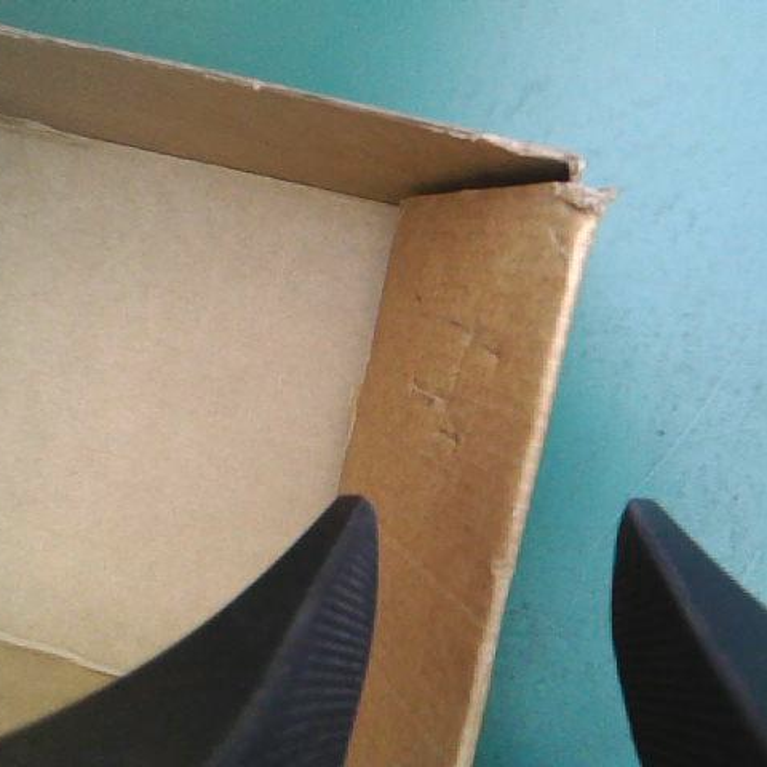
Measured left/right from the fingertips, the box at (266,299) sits 7.6 cm to the left.
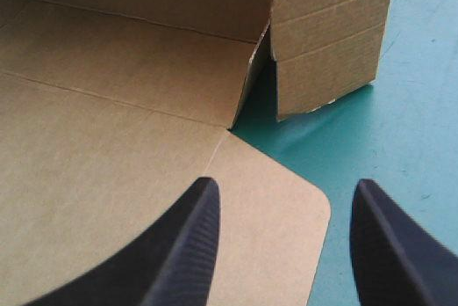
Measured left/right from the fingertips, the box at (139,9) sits 13.4 cm to the left.
